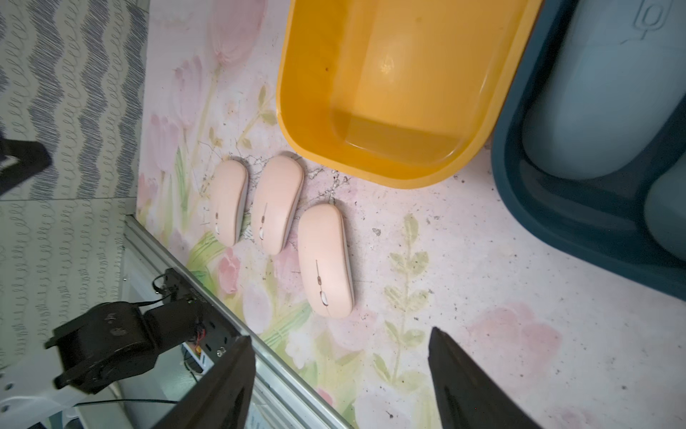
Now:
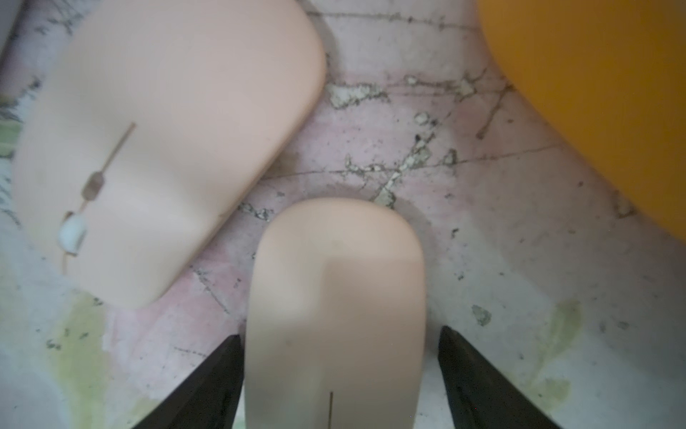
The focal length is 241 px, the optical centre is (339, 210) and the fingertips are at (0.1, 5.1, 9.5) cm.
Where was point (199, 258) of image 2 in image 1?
[289, 238]
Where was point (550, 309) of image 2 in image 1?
[402, 220]
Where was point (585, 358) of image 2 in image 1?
[428, 238]
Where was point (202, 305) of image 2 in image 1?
[294, 254]
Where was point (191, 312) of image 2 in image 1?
[292, 257]
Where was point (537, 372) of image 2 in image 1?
[410, 251]
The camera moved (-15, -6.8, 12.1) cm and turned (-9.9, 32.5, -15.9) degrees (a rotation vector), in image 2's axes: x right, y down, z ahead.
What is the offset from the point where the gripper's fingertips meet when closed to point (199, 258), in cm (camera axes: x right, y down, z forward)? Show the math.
Match in image 1: (289, 238)
Lens distortion: small
With the camera's turn undone = (289, 238) rotated by (9.9, -32.5, 15.9) degrees = (104, 154)
Disparity in y = 154 - 258 = -104 px
Pixels from centre = 154 - 210 = -56 px
Depth = (focal length × move down - pixels from centre × move ahead) / disparity = (241 × (-6.8) - (-56) × 12.1) / (-104) = (-1638.8 - (-677.6)) / (-104) = -961.2 / (-104) = 9.2 cm
Right of the camera = (x - centre x) × depth / focal length = (199 - 339) × 9.2 / 241 = -5.3 cm
Down from the camera = (y - centre y) × depth / focal length = (258 - 210) × 9.2 / 241 = 1.8 cm
From the fingertips = (right, down, depth) - fingertips = (-5.3, 1.8, 9.2) - (0.1, 5.1, 9.5) = (-5.4, -3.3, -0.3) cm
Between the fingers? no
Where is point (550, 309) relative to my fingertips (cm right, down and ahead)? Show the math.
Match in image 1: (402, 220)
Lens distortion: small
With the camera's turn undone = (402, 220) rotated by (9.9, -32.5, 15.9) degrees = (264, 175)
Disparity in x = 264 - 550 = -286 px
Pixels from centre = 264 - 339 = -75 px
Depth = (focal length × move right - pixels from centre × move ahead) / disparity = (241 × (-15) - (-75) × 12.1) / (-286) = (-3615 - (-907.5)) / (-286) = -2707.5 / (-286) = 9.5 cm
Right of the camera ≈ 8.4 cm
Down from the camera ≈ 3.6 cm
From the fingertips = (right, down, depth) - fingertips = (8.4, 3.6, 9.5) - (0.1, 5.1, 9.5) = (8.3, -1.5, 0.0) cm
Between the fingers? no
